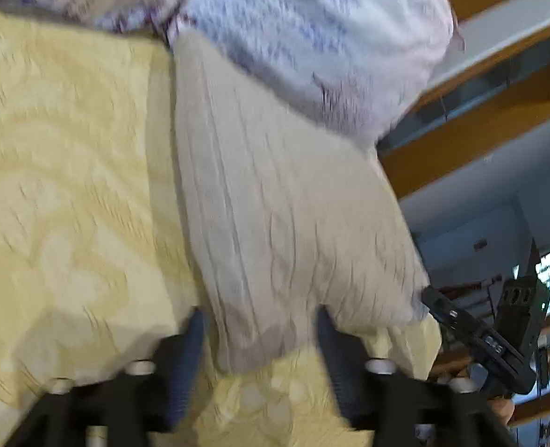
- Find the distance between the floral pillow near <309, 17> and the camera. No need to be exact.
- ~23 centimeters.
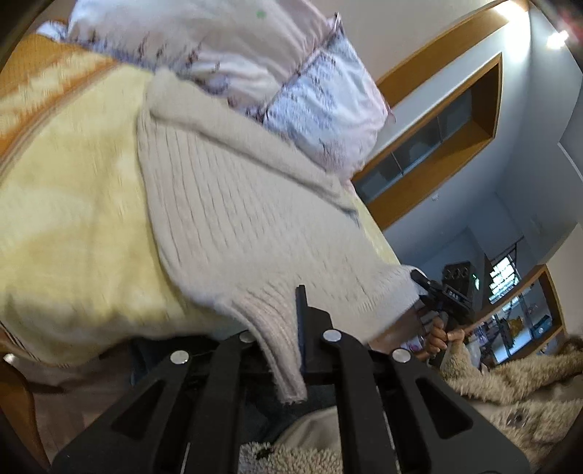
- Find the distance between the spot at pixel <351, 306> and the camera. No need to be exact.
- ~23 centimeters.
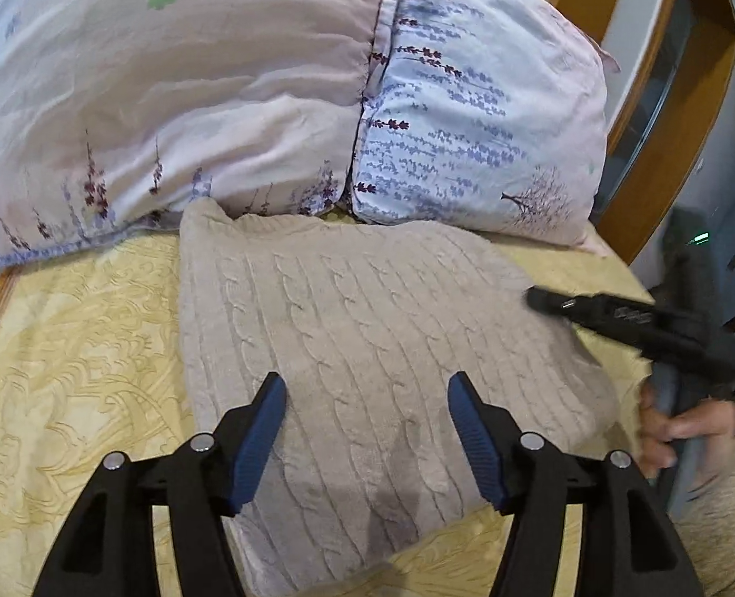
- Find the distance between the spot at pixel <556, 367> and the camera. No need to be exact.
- ~18 centimeters.
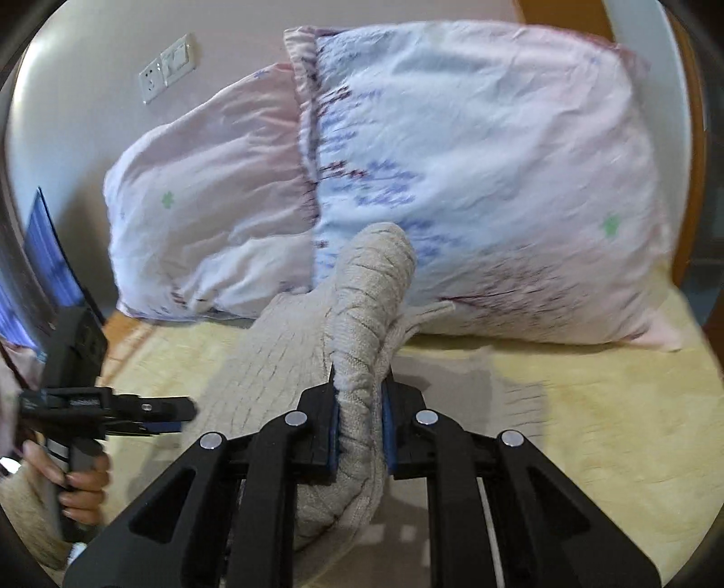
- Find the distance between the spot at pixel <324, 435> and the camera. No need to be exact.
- ~7 centimeters.
